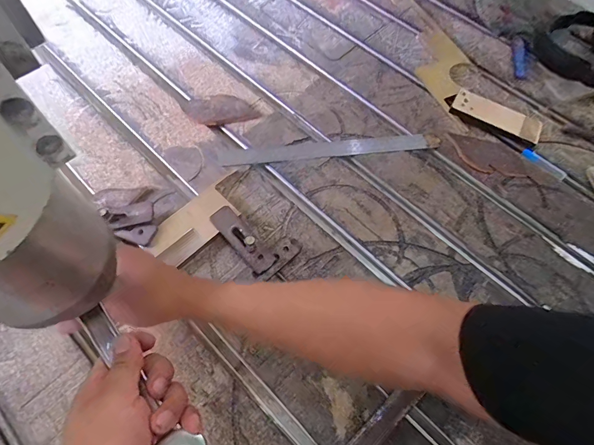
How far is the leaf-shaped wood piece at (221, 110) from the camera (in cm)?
55.2
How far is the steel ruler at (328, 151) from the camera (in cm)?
53.6
